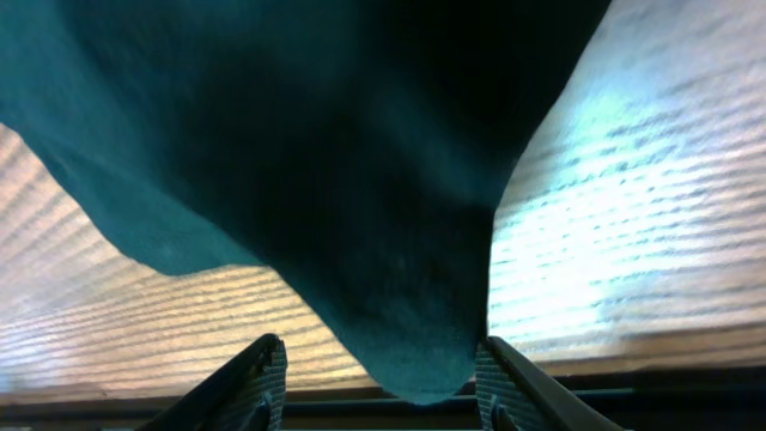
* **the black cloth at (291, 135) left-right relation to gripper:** left
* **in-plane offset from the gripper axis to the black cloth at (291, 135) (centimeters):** left by 2.0, up by 5.1
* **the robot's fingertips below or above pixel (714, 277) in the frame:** below
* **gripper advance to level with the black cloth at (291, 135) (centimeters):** 1.5
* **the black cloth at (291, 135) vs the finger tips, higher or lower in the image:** higher
